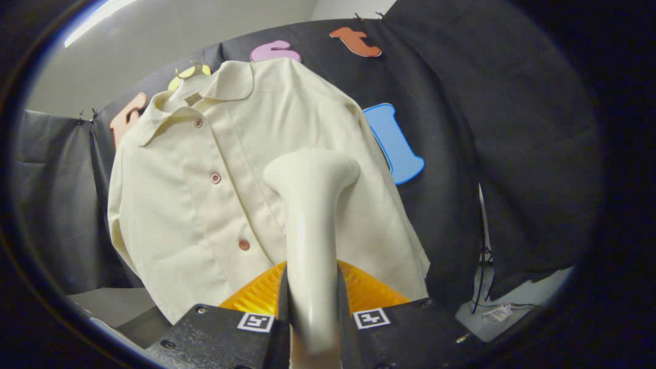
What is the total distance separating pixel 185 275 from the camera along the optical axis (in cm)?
18.3

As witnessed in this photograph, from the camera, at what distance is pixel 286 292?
0.328ft

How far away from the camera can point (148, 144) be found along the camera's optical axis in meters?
0.212

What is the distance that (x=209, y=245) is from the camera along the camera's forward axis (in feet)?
0.655

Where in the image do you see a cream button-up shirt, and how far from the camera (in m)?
[193,195], 0.210 m

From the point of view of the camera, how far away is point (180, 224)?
0.199 m

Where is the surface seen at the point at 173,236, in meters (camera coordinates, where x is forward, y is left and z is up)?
(0.194, 0.195, -0.079)

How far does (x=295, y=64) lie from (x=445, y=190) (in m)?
0.608

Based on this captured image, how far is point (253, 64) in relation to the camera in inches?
11.16

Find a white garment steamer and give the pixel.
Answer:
[310, 206]

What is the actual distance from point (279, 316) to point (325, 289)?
3.9 cm

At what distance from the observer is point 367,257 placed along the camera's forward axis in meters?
0.215

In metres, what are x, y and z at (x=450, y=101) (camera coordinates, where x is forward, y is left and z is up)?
(0.638, -0.508, 0.377)

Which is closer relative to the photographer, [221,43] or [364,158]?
[364,158]

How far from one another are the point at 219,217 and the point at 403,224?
0.712ft

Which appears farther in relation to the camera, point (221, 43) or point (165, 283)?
point (221, 43)

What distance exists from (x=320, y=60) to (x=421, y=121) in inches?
18.02

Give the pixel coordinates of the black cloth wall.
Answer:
[499,133]

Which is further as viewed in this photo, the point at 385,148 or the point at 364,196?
the point at 385,148

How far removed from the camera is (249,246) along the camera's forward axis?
203mm
